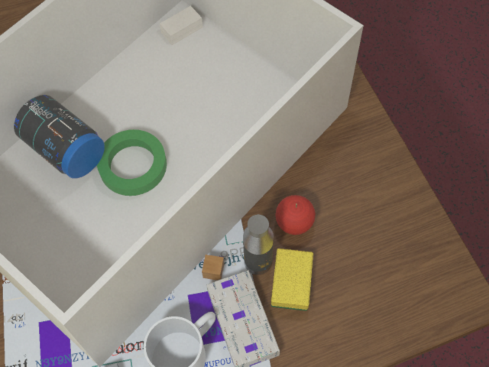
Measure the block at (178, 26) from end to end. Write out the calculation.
True size ~ 7.5 cm
Edges: (163, 35), (198, 15)
Size in pixels = sqrt((198 - 163)**2 + (35 - 15)**2) = 40 px
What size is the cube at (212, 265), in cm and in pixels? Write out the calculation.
True size ~ 3.6 cm
Edges: (211, 279), (214, 256)
Size in pixels = sqrt((214 - 211)**2 + (279 - 256)**2) = 23 px
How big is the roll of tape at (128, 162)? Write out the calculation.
True size ~ 11.2 cm
Edges: (98, 162), (166, 162)
Size in pixels = 166 - 98 = 68 px
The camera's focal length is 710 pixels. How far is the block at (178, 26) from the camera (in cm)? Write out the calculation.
Distance from the camera = focal length * true size / size in pixels = 710 * 7.5 / 40 = 133.1 cm
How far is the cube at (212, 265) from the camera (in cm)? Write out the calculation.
Distance from the camera = focal length * true size / size in pixels = 710 * 3.6 / 23 = 111.1 cm
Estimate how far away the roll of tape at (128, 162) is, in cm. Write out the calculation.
Distance from the camera = focal length * true size / size in pixels = 710 * 11.2 / 68 = 116.9 cm
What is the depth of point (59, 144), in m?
1.107
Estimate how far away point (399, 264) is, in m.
1.116
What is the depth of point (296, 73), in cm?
126.6
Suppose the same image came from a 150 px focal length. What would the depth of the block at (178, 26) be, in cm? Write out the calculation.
Distance from the camera = focal length * true size / size in pixels = 150 * 7.5 / 40 = 28.1 cm
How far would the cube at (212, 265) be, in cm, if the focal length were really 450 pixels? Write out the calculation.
Distance from the camera = focal length * true size / size in pixels = 450 * 3.6 / 23 = 70.4 cm
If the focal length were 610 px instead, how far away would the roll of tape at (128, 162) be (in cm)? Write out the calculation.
Distance from the camera = focal length * true size / size in pixels = 610 * 11.2 / 68 = 100.5 cm
